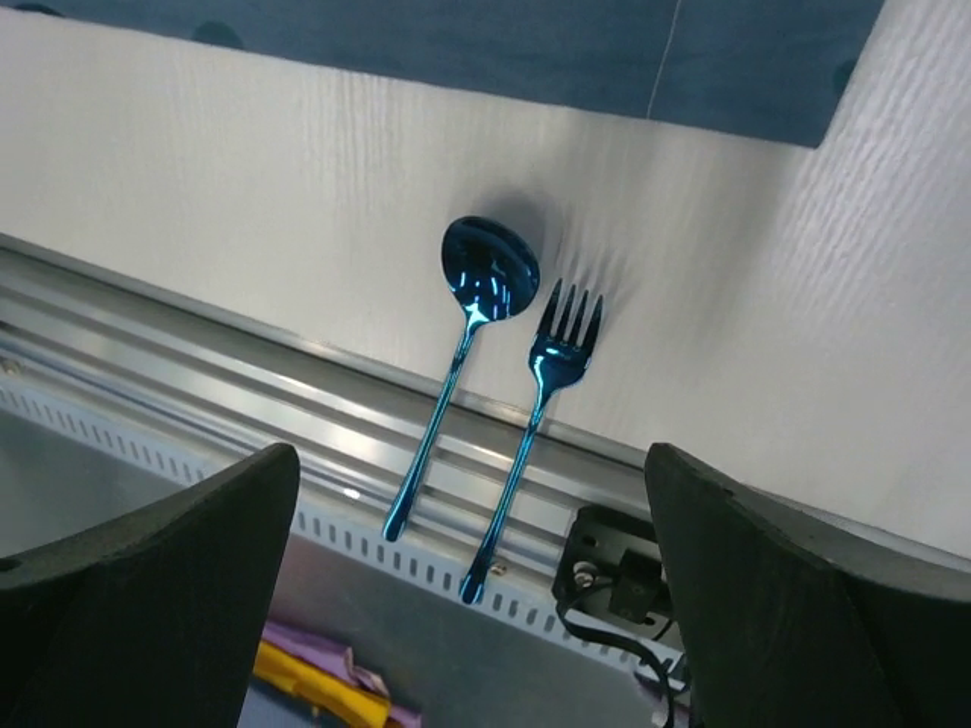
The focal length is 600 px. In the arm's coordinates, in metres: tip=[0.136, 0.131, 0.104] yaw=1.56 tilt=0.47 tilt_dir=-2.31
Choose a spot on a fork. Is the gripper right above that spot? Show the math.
Fork: pixel (557, 355)
Where the gripper would land: (563, 296)
Offset right in the image ≈ 0.000 m
Offset up in the image ≈ -0.025 m
Image right, in the arm's axes = (cos(yaw), sin(yaw)) = (cos(1.56), sin(1.56)) = (0.011, 1.000)
Image up, in the arm's axes = (-sin(yaw), cos(yaw)) = (-1.000, 0.011)
Move = offset right * image right + offset up * image up = 0.000 * (0.011, 1.000) + (-0.025) * (-1.000, 0.011) = (0.025, 0.000) m
Target = tip + move = (0.136, 0.131) + (0.025, 0.000) = (0.161, 0.131) m
Distance to move = sqrt(0.025^2 + 0.000^2) = 0.025 m
Lined up (within 0.02 m)? 0.025 >= 0.02, so no
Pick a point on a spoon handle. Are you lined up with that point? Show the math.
Spoon handle: pixel (396, 522)
Where the gripper would land: (563, 296)
Offset right in the image ≈ -0.080 m
Offset up in the image ≈ -0.148 m
Image right, in the arm's axes = (cos(yaw), sin(yaw)) = (cos(1.56), sin(1.56)) = (0.011, 1.000)
Image up, in the arm's axes = (-sin(yaw), cos(yaw)) = (-1.000, 0.011)
Move = offset right * image right + offset up * image up = -0.080 * (0.011, 1.000) + (-0.148) * (-1.000, 0.011) = (0.147, -0.082) m
Target = tip + move = (0.136, 0.131) + (0.147, -0.082) = (0.283, 0.049) m
Distance to move = sqrt(0.147^2 + (-0.082)^2) = 0.168 m
Lined up (within 0.02 m)? 0.168 >= 0.02, so no
